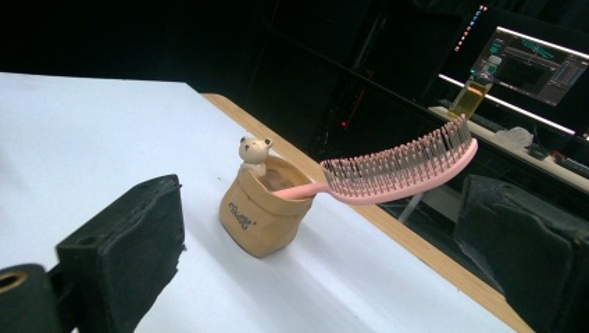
- additional distance point <454, 312> beyond the pink hairbrush seen at <399, 168> (centimeters): 10
- far object the tan sack-shaped cup seen at <267, 211> vs the bottle seen at <474, 86>: bottle
- point <79, 133> depth (centimeters): 36
- the monitor seen at <535, 58> camera range (centimeters): 124
- d(the monitor seen at <535, 58>, the bottle seen at <474, 86>) (centimeters): 41
- distance from camera to point <493, 186> (centimeters): 8
